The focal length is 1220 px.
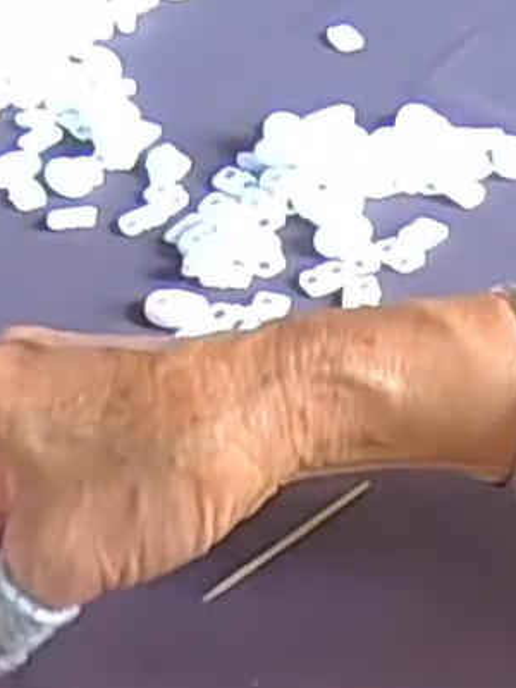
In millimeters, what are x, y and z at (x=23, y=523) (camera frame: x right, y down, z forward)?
(-57, 44, 301)

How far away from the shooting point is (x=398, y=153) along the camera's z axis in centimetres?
48.2

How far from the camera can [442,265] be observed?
44.4 centimetres

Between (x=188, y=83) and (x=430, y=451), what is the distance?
29.7 cm

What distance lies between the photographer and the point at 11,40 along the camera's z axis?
0.57 metres

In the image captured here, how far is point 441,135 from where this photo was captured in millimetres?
494

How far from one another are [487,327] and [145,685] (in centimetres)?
13.4

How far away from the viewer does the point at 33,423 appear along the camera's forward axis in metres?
0.30

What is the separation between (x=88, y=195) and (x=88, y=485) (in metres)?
0.22

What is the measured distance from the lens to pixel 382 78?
0.54m

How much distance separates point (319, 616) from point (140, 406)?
0.09 meters

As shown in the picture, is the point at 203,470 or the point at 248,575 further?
the point at 248,575

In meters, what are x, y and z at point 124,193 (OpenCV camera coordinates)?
(-0.053, -0.060, 0.491)

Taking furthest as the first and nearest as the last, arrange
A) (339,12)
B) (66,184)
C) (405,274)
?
(339,12) > (66,184) > (405,274)

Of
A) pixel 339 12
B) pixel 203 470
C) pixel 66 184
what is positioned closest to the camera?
pixel 203 470

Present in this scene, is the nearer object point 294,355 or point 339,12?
point 294,355

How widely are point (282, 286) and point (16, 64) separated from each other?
0.20 metres

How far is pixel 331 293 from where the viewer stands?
1.439 feet

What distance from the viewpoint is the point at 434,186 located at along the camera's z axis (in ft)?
1.56

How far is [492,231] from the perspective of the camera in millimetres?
454

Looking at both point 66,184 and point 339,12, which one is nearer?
point 66,184

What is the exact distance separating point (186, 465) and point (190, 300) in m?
0.15

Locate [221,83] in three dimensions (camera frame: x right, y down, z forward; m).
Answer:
(-0.016, -0.117, 0.550)
